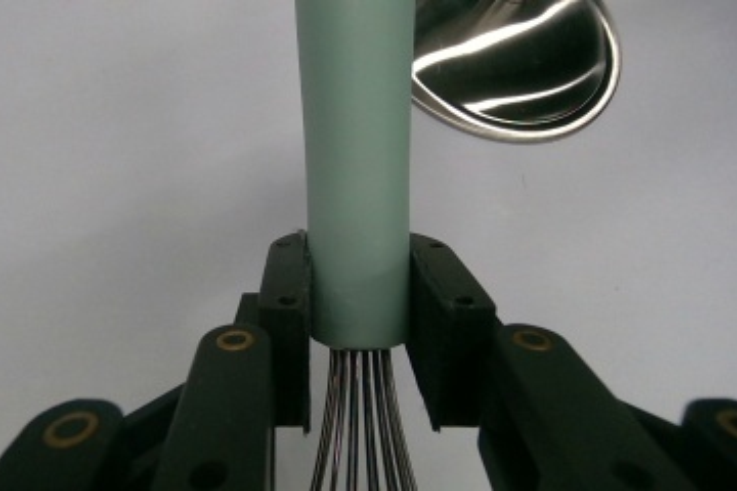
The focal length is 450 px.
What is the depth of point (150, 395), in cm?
15.1
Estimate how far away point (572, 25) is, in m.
0.231
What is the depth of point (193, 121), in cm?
18.7
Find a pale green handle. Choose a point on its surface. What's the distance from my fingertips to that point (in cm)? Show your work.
Where the fingertips would meet: at (347, 275), depth ≈ 11.4 cm
Pale green handle: at (353, 31), depth ≈ 7.5 cm
Ahead = object depth − fingertip depth = 7.5 − 11.4 = -3.9 cm
Right of the fingertips ≈ -0.2 cm
Down from the fingertips ≈ -4.4 cm
Total distance = √(ahead² + right² + down²) = √((-3.9)² + (-0.2)² + (-4.4)²) = 5.9 cm
